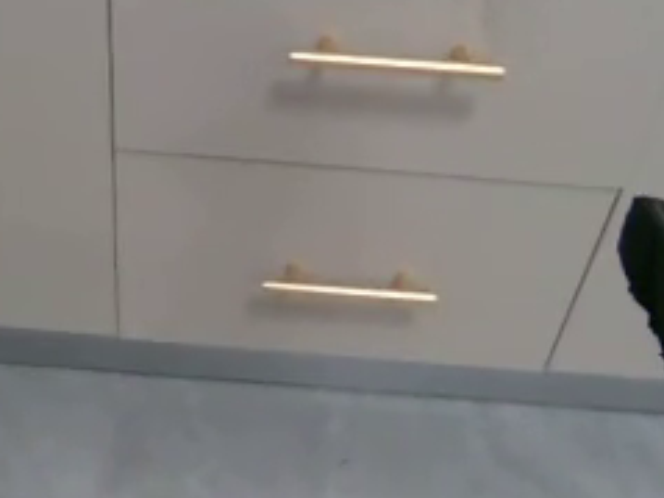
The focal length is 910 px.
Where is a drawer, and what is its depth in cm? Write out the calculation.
Location: (487, 243)
Opposite edges: (120, 245), (577, 281)
Size in pixels = sqrt((577 - 120)**2 + (281 - 245)**2) = 458 px
Real size ~ 35.5 cm
Distance = focal length * real size / size in pixels = 910 * 35.5 / 458 = 70.5 cm
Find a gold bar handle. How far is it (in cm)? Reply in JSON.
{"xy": [326, 57], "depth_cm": 57.1}
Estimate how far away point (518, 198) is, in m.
0.650
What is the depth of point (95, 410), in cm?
83.4
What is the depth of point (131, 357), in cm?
85.8
